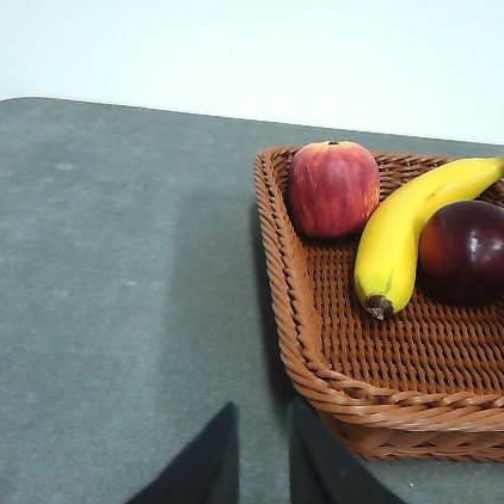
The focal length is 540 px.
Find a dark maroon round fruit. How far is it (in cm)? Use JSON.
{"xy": [471, 249], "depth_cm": 33.4}
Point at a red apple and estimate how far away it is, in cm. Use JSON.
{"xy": [333, 188], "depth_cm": 37.8}
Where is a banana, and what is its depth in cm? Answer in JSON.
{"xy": [411, 222], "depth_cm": 36.8}
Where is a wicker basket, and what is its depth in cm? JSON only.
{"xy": [447, 411], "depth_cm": 20.7}
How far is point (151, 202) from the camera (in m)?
0.466
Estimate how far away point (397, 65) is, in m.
0.675
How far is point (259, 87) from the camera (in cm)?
68.5
